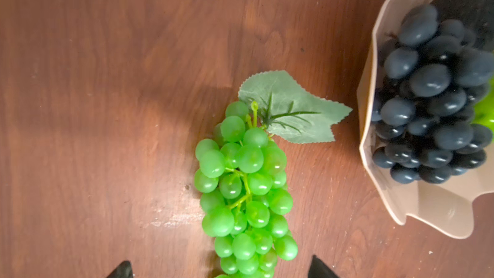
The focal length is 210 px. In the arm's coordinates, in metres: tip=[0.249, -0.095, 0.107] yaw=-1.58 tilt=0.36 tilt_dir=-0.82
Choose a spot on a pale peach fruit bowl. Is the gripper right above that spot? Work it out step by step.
Pale peach fruit bowl: at (429, 212)
Spot straight below the gripper: (199, 199)
Offset right in the picture ~ 0.214 m
Offset up in the picture ~ -0.027 m
Picture right, in the arm's axes = (cos(yaw), sin(yaw)) = (cos(-1.58), sin(-1.58)) = (-0.009, -1.000)
Picture up, in the arm's axes = (-sin(yaw), cos(yaw)) = (1.000, -0.009)
Move = offset right * picture right + offset up * picture up = 0.214 * (-0.009, -1.000) + (-0.027) * (1.000, -0.009) = (-0.029, -0.214) m
New position = tip + move = (0.249, -0.095) + (-0.029, -0.214) = (0.220, -0.309) m
Length of the move = sqrt((-0.029)**2 + (-0.214)**2) = 0.216 m
Lined up (within 0.02 m)? 0.216 >= 0.02, so no
